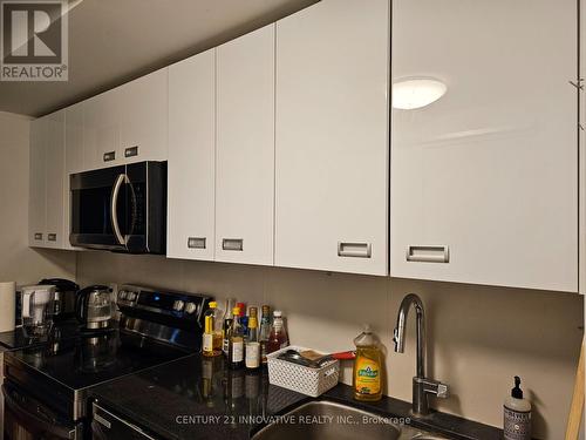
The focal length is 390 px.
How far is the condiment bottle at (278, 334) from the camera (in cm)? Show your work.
Endpoints: (278, 310), (269, 353)
Real size: about 18.0 cm
Apparent size = sqrt((278 - 269)^2 + (353 - 310)^2) = 44 px
Depth = focal length * real size / apparent size = 390 * 18.0 / 44 = 159.5 cm
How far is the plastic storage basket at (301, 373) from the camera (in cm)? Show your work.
Endpoints: (266, 357), (339, 380)
Real size: about 26.8 cm
Apparent size = sqrt((339 - 266)^2 + (380 - 357)^2) = 77 px
Depth = focal length * real size / apparent size = 390 * 26.8 / 77 = 135.7 cm
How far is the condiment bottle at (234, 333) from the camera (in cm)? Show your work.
Endpoints: (236, 306), (236, 367)
Real size: about 24.6 cm
Apparent size = 367 - 306 = 61 px
Depth = focal length * real size / apparent size = 390 * 24.6 / 61 = 157.3 cm
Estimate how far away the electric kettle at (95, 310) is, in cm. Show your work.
Endpoints: (94, 285), (94, 330)
Real size: about 25.1 cm
Apparent size = 330 - 285 = 45 px
Depth = focal length * real size / apparent size = 390 * 25.1 / 45 = 217.5 cm
